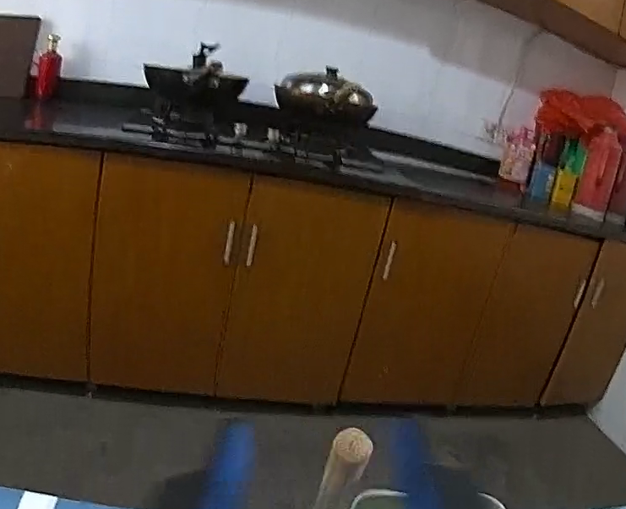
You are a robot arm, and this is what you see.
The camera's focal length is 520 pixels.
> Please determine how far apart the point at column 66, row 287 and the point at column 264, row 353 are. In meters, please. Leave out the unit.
0.59
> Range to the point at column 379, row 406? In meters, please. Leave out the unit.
1.72
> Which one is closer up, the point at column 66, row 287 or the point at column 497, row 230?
point at column 66, row 287
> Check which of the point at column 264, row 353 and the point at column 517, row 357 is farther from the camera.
point at column 517, row 357
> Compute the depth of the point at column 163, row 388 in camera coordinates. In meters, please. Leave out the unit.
1.46
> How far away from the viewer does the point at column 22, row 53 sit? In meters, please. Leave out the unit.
1.48
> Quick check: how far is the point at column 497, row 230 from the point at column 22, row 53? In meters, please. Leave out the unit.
1.65
